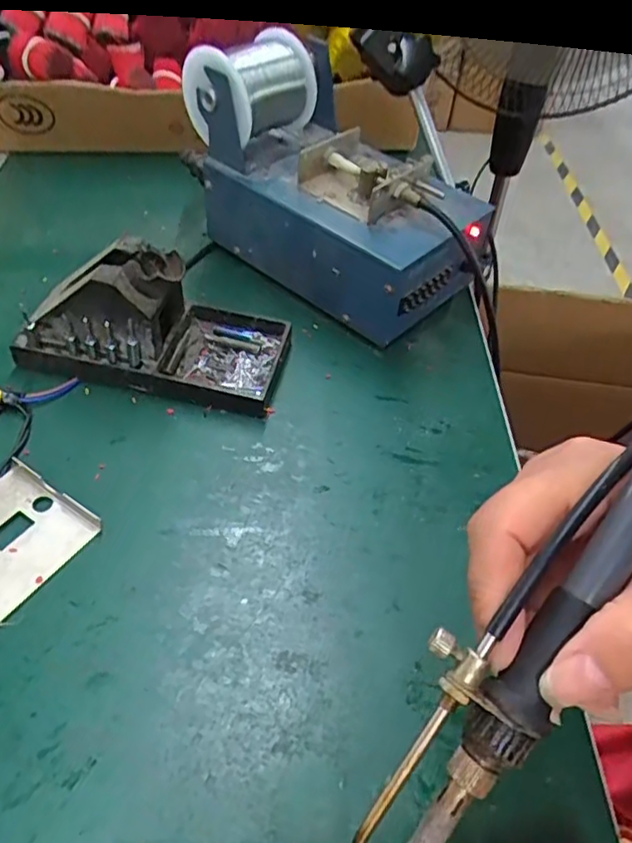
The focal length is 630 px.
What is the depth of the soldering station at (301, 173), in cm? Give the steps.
Edges: (188, 56), (444, 304)
True size ≈ 25.7 cm
Size in pixels = √((444 − 188)² + (304 − 56)²) = 356 px
Depth = focal length × true size / size in pixels = 630 × 25.7 / 356 = 45.5 cm
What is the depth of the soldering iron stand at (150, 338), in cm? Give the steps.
Edges: (40, 302), (287, 356)
True size ≈ 15.5 cm
Size in pixels = √((287 − 40)² + (356 − 302)²) = 253 px
Depth = focal length × true size / size in pixels = 630 × 15.5 / 253 = 38.6 cm
